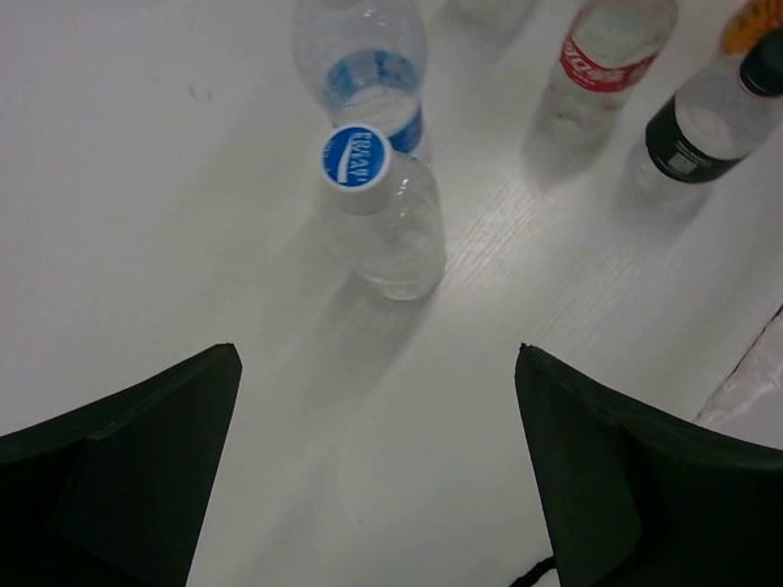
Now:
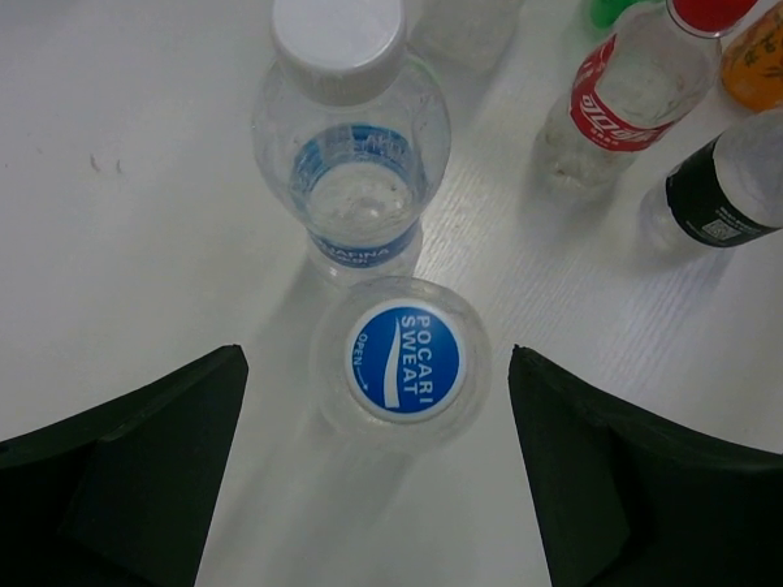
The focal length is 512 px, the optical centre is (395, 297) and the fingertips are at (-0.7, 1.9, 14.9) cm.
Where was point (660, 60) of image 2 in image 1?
[619, 7]
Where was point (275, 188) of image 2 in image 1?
[311, 89]
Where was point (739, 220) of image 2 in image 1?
[693, 153]
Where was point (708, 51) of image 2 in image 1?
out of view
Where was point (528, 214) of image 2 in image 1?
[531, 152]
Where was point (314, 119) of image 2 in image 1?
[329, 25]
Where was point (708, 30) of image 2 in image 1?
out of view
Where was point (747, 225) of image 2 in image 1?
[700, 157]
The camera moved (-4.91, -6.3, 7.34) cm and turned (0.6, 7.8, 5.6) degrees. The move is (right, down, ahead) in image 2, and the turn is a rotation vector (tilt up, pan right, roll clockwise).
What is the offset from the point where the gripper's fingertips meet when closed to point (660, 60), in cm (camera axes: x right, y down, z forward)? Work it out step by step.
In image 1: (619, 7)
Lens distortion: small
Corrected for the turn = (619, 7) rotated by (-0.6, -7.8, -5.6) degrees = (512, 10)
Disparity in x = 512 - 660 = -148 px
Pixels from centre = 512 - 395 = 117 px
Depth = (focal length × move right - pixels from centre × move ahead) / disparity = (512 × (-4.91) - 117 × 7.34) / (-148) = (-2513.92 - 858.78) / (-148) = -3372.7 / (-148) = 22.8 cm
Right of the camera ≈ 12.0 cm
Down from the camera ≈ -10.7 cm
From the fingertips = (right, down, depth) - fingertips = (12.0, -10.7, 22.8) - (-0.7, 1.9, 14.9) = (12.7, -12.6, 7.9) cm
Is that point where the fingertips would close? no
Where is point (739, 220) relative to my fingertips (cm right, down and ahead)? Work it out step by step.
In image 1: (693, 153)
Lens distortion: small
Corrected for the turn = (693, 153) rotated by (-0.6, -7.8, -5.6) degrees = (592, 144)
Disparity in x = 592 - 739 = -147 px
Pixels from centre = 592 - 395 = 197 px
Depth = (focal length × move right - pixels from centre × move ahead) / disparity = (512 × (-4.91) - 197 × 7.34) / (-147) = (-2513.92 - 1445.98) / (-147) = -3959.9 / (-147) = 26.9 cm
Right of the camera ≈ 18.3 cm
Down from the camera ≈ -4.1 cm
From the fingertips = (right, down, depth) - fingertips = (18.3, -4.1, 26.9) - (-0.7, 1.9, 14.9) = (19.0, -6.0, 12.0) cm
Is that point where the fingertips would close? no
